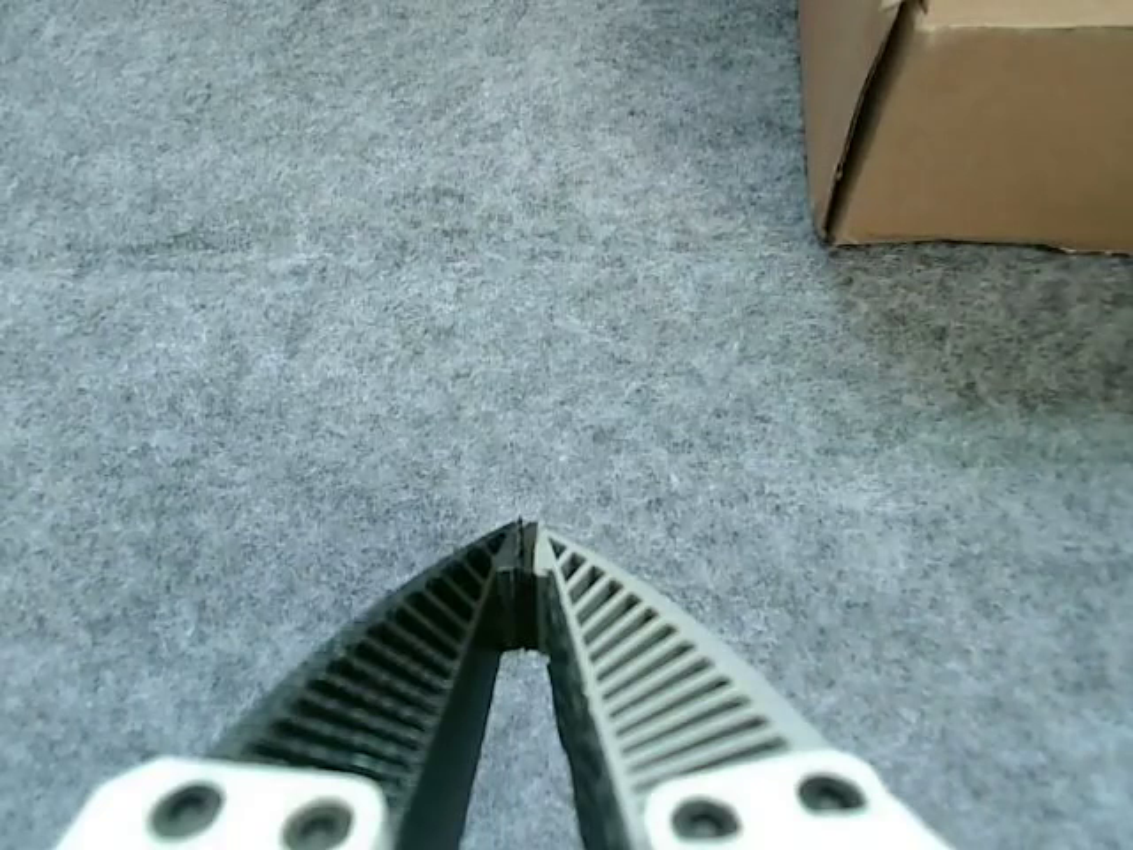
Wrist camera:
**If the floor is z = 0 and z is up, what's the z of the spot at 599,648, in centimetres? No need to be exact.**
5 centimetres

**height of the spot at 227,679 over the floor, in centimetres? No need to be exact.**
0 centimetres

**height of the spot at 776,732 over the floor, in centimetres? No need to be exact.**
6 centimetres

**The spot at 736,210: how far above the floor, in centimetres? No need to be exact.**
0 centimetres

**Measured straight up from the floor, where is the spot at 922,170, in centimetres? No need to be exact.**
3 centimetres

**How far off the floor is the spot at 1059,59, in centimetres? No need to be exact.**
5 centimetres

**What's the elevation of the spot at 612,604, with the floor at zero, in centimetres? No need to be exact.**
5 centimetres

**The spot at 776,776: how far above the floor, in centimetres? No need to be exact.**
7 centimetres

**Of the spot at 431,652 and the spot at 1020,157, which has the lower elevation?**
the spot at 1020,157

